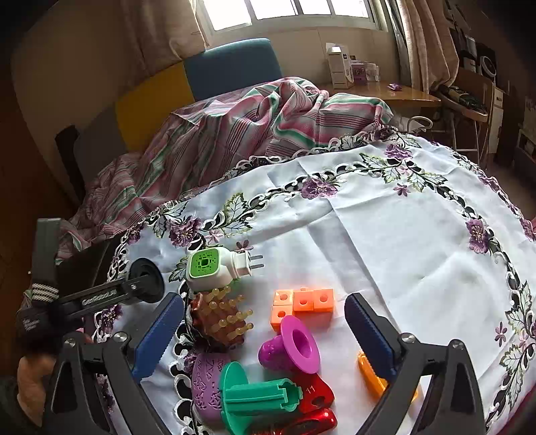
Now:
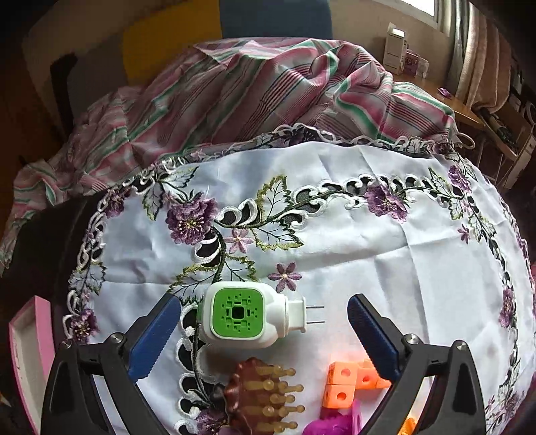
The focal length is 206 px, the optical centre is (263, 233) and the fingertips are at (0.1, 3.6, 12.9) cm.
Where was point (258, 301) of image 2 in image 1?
[215, 254]
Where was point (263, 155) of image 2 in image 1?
[229, 184]
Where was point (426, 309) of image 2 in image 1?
[359, 249]
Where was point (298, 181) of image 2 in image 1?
[251, 193]
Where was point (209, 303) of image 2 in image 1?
[189, 262]
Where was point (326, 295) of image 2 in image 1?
[271, 254]
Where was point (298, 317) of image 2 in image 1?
[242, 261]
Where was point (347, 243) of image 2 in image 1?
[283, 220]
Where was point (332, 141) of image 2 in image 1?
[278, 161]
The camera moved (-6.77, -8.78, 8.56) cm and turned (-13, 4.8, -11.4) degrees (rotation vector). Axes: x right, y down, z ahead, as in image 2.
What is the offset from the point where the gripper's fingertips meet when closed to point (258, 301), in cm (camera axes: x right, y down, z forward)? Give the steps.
Same point in image 1: (215, 254)
Lens distortion: small
Corrected for the turn = (215, 254) rotated by (13, -4.8, 11.4) degrees = (197, 195)
Shift in y = 195 - 301 = -106 px
Pixels from centre = 195 - 233 = -38 px
Depth = (focal length * move down - pixels from centre * move ahead) / shift = (206 * (-8.78) - (-38) * 8.56) / (-106) = (-1808.68 - (-325.28)) / (-106) = -1483.4 / (-106) = 14.0 cm
Right of the camera = (x - centre x) * depth / focal length = (258 - 263) * 14.0 / 206 = -0.3 cm
Down from the camera = (y - centre y) * depth / focal length = (301 - 233) * 14.0 / 206 = 4.6 cm
From the fingertips = (right, down, depth) - fingertips = (-0.3, 4.6, 14.0) - (0.1, 3.6, 12.9) = (-0.4, 1.0, 1.1) cm
Between the fingers? maybe
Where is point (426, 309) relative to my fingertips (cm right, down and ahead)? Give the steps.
Same point in image 1: (359, 249)
Lens distortion: too large to triangulate
Depth ~ 14.9 cm
Right of the camera ~ 16.5 cm
Down from the camera ~ 7.6 cm
From the fingertips = (right, down, depth) - fingertips = (16.5, 7.6, 14.9) - (0.1, 3.6, 12.9) = (16.4, 4.0, 2.0) cm
Between the fingers? no
